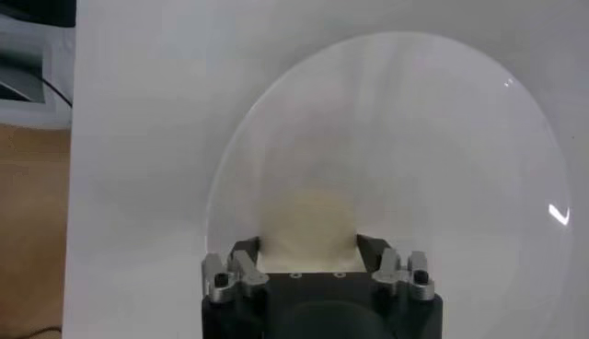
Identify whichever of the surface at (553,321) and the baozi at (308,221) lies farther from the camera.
surface at (553,321)
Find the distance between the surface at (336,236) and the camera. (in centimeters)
26.0
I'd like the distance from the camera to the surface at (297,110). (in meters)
0.226
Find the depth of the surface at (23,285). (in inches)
34.1
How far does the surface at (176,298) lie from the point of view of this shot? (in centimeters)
23.7
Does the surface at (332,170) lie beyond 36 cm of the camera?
No.
